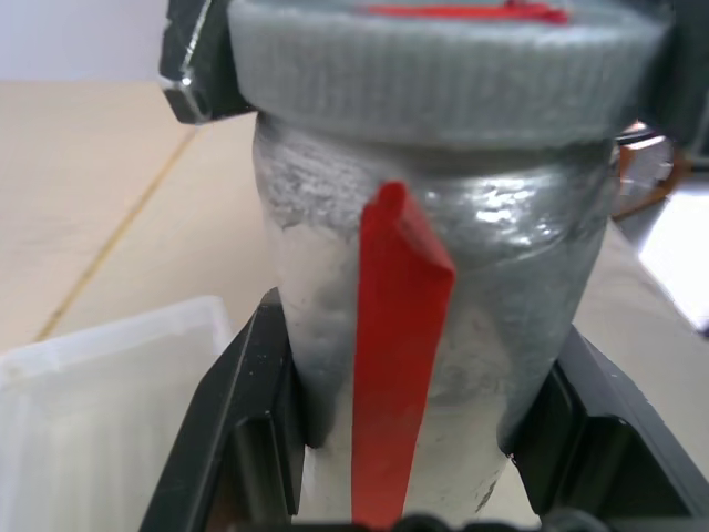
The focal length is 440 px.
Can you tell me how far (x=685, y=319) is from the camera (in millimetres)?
263

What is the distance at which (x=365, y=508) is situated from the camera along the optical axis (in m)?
0.077

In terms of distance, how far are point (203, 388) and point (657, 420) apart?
65 millimetres

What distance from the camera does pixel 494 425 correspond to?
66 millimetres

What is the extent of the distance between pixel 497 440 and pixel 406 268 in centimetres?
3.6

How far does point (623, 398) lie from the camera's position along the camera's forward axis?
2.43 inches

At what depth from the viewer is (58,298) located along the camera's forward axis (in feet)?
0.975

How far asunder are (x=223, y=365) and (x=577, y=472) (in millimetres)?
56

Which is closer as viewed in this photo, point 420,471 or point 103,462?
point 420,471

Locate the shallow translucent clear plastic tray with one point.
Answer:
[101, 409]

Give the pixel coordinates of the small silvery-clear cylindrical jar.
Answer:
(442, 321)

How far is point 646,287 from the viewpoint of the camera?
0.287 meters

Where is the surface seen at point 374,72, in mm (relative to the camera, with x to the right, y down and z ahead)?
(2, -21, 48)

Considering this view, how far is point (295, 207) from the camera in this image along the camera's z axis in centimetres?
5.8

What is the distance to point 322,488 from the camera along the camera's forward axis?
0.083 m

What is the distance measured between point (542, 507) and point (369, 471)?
0.093ft

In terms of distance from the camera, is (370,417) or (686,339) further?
(686,339)

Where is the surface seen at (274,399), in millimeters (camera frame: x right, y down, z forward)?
(-11, 19, 61)
